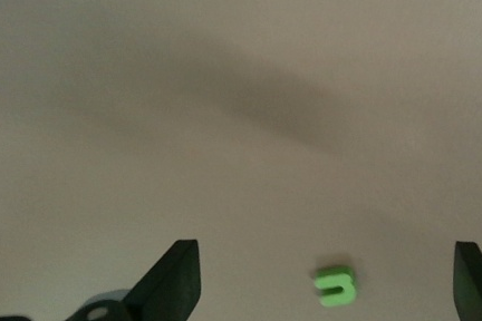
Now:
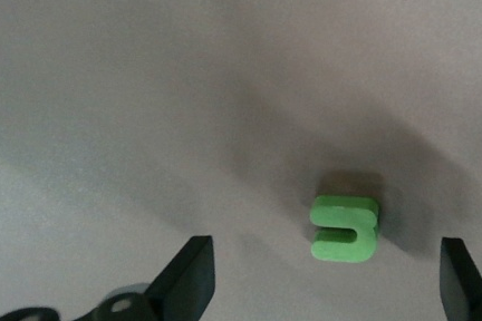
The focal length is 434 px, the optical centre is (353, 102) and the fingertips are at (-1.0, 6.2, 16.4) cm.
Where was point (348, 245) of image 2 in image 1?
[340, 295]
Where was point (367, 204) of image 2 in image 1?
[345, 271]
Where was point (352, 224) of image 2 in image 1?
[339, 283]
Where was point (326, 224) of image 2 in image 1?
[325, 287]
